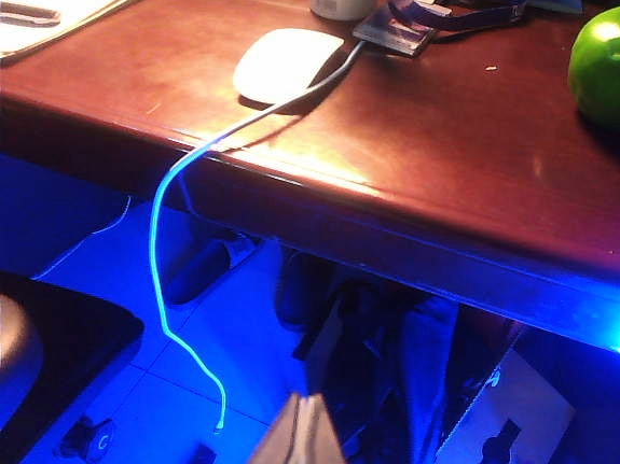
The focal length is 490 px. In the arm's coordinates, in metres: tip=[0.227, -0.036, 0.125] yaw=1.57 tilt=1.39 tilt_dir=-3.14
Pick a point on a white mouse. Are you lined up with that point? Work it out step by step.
White mouse: pixel (285, 64)
Where the gripper would land if lowered straight down: below the image
Gap right in the image ≈ -0.047 m
Gap up in the image ≈ 0.302 m
Image right, in the arm's axes = (cos(yaw), sin(yaw)) = (cos(1.57), sin(1.57)) = (0.001, 1.000)
Image up, in the arm's axes = (-sin(yaw), cos(yaw)) = (-1.000, 0.001)
Move = gap right * image right + gap up * image up = -0.047 * (0.001, 1.000) + 0.302 * (-1.000, 0.001) = (-0.302, -0.047) m
Goal = tip + move = (0.227, -0.036) + (-0.302, -0.047) = (-0.075, -0.083) m
Length of the move = sqrt((-0.302)^2 + (-0.047)^2) = 0.306 m
Lined up (within 0.02 m)? 0.306 >= 0.02, so no
